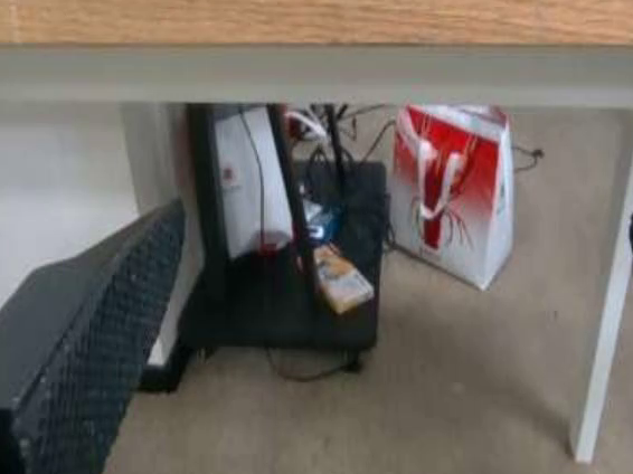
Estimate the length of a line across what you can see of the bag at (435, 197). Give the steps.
Physical size ≈ 32.9 cm
Edges: (390, 197), (512, 197)
Apparent size = 512 − 390 = 122 px
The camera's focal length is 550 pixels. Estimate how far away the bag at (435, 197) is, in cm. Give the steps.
Distance from the camera = focal length × physical size / apparent size = 550 × 32.9 / 122 = 148.3 cm
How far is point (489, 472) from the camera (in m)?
1.008
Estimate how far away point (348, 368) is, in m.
1.206
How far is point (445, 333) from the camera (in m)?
1.286
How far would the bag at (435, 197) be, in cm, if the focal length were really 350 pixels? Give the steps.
Distance from the camera = focal length × physical size / apparent size = 350 × 32.9 / 122 = 94.4 cm
